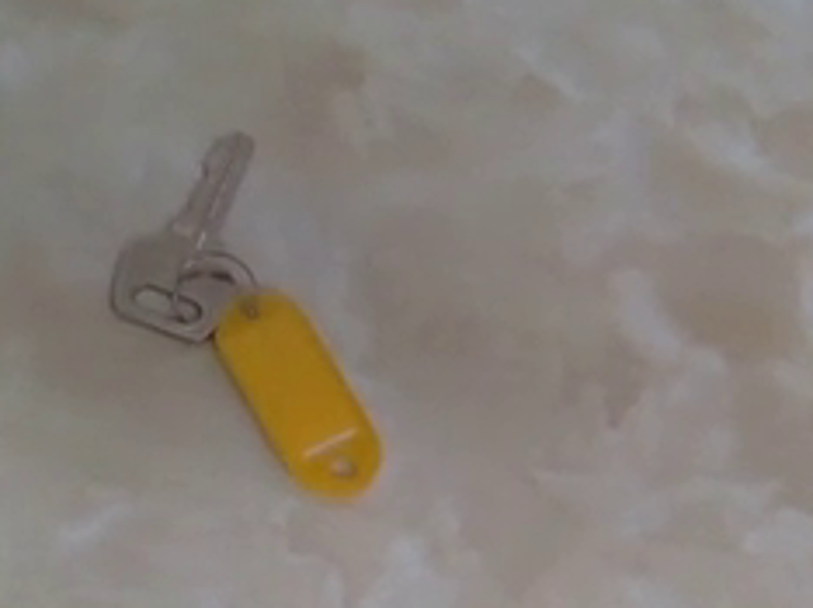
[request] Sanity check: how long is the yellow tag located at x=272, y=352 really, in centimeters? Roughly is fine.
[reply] 5 centimeters
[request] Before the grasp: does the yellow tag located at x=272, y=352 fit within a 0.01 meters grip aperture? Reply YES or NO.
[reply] NO
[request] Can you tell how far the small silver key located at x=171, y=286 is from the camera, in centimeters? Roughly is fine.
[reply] 29 centimeters
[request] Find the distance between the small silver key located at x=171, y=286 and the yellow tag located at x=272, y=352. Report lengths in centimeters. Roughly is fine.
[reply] 3 centimeters
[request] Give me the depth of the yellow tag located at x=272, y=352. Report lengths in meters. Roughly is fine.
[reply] 0.29 meters
